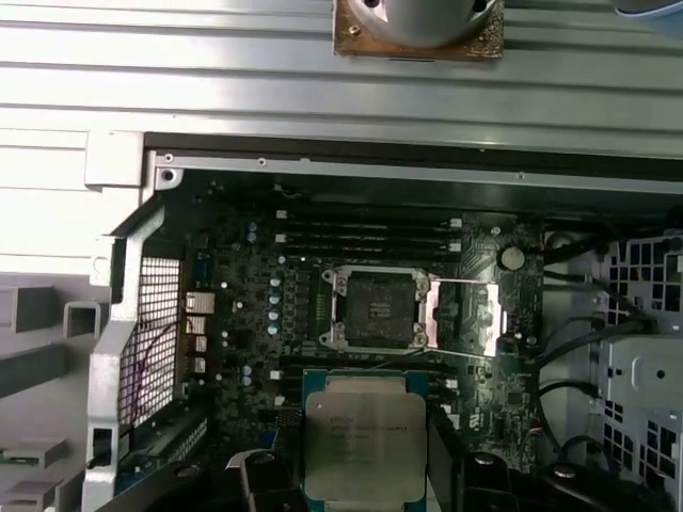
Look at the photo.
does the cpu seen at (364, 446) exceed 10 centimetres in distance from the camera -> yes
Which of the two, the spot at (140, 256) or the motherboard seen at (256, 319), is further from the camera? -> the motherboard seen at (256, 319)
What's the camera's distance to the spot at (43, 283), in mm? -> 388 millimetres
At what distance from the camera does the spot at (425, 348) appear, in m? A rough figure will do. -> 0.37 metres
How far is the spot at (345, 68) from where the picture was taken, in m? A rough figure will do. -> 0.40 metres
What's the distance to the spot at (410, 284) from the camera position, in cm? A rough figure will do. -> 37 centimetres
